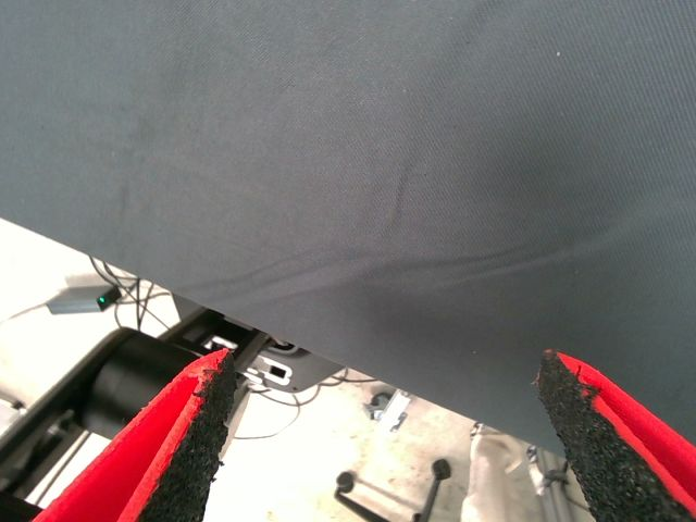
Question: Farther one, the surface at <367, 25> or the surface at <607, 369>?
(1) the surface at <607, 369> (2) the surface at <367, 25>
Answer: 1

Question: In this image, is the surface at <427, 81> over 10 inches away from the camera?
(1) No (2) Yes
Answer: 1

Question: Tell me how far into the scene the surface at <500, 201> sits, measured from the camera.
(1) 3 inches (2) 26 inches (3) 13 inches (4) 6 inches
Answer: 4

Question: Would you say the surface at <113, 347> sits under 34 inches away from the camera?
(1) Yes (2) No
Answer: 1

Question: The surface at <514, 326> and the surface at <120, 423>: which is further from the camera?
(1) the surface at <120, 423> (2) the surface at <514, 326>
Answer: 1

